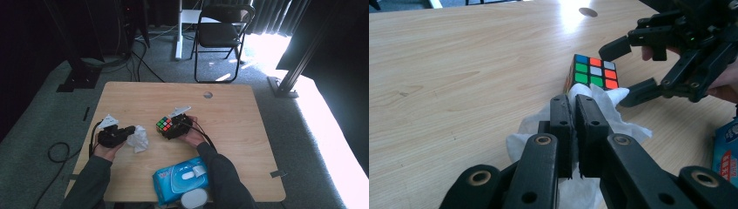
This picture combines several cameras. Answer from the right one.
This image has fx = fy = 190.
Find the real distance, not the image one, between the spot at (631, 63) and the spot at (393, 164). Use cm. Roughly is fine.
38cm.
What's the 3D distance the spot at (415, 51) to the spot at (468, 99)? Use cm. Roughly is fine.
12cm.
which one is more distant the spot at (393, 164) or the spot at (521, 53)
The spot at (521, 53).
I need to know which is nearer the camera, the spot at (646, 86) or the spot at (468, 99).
The spot at (646, 86).
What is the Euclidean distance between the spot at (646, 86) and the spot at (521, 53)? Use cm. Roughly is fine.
21cm.
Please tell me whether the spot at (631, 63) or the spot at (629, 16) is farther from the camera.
The spot at (629, 16).
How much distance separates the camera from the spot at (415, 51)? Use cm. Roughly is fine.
27cm.
